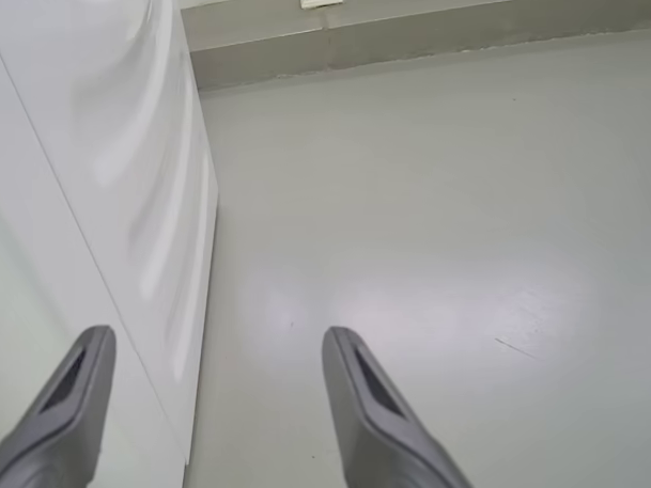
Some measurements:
> Please determine whether the spot at (216, 377) is closer to the camera than the spot at (553, 128).
Yes
> Please determine whether the spot at (140, 137) is closer to the camera than the spot at (469, 378).
Yes
> Please determine whether the spot at (377, 110) is closer to the camera than the spot at (245, 240).
No
> How far off is the spot at (259, 145) from the spot at (377, 110) (cm)?
19.9 cm
